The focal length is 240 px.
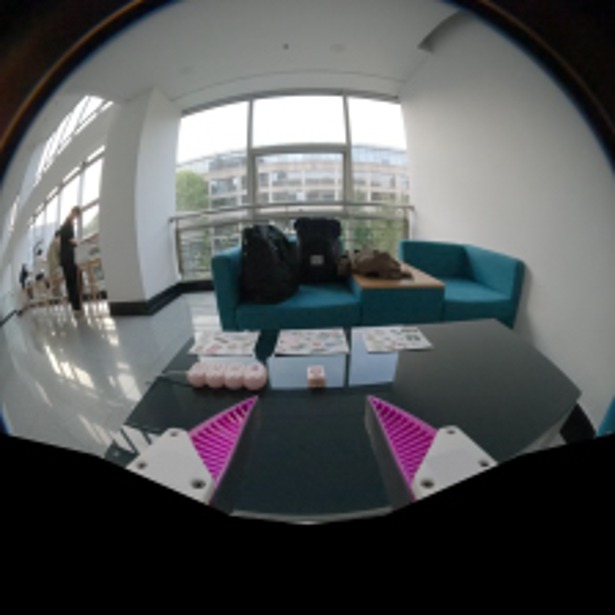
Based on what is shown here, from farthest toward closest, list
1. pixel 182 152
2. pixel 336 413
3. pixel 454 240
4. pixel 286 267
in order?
pixel 182 152, pixel 454 240, pixel 286 267, pixel 336 413

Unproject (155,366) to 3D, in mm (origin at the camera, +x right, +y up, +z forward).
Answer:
(-1111, -434, 1447)

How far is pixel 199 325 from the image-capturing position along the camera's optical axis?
2.111m

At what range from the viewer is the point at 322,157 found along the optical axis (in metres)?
2.786

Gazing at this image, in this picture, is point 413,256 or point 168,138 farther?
point 168,138

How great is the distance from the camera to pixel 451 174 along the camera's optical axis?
1749 mm

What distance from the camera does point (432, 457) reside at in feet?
0.241

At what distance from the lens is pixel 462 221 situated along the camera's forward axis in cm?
176.7

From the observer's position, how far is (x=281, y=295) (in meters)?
1.180

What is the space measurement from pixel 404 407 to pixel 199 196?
3515 millimetres

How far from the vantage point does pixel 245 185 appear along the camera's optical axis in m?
2.887

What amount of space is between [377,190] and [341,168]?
56.4 cm

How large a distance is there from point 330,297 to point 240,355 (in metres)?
0.668

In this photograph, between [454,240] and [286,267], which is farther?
[454,240]

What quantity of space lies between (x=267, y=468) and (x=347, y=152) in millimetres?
3376

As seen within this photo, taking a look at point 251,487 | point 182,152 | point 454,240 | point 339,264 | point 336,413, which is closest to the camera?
point 251,487

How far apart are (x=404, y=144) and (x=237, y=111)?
2.448 m

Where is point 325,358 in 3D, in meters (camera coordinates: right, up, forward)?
(0.046, -0.139, 0.638)

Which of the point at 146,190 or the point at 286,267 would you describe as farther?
the point at 146,190

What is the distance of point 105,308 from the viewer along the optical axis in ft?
8.703

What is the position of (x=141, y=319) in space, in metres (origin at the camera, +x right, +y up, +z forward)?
(-1.902, -0.150, 2.254)

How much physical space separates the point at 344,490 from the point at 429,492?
304mm

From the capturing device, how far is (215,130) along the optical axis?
100.77 inches
